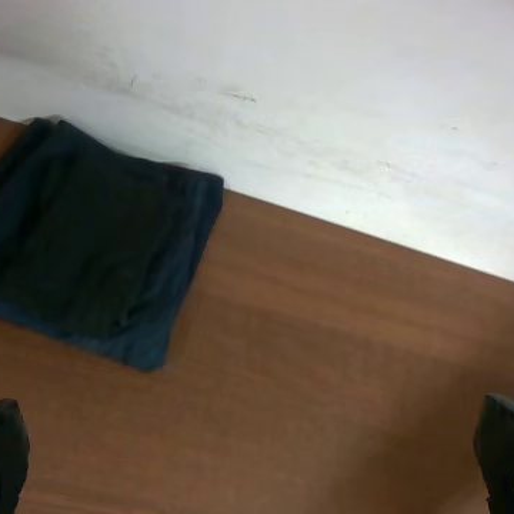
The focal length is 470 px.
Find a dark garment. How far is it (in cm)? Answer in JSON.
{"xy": [72, 254], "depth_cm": 49.0}
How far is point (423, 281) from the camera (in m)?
0.650
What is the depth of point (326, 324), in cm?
58.7
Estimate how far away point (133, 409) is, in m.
0.492
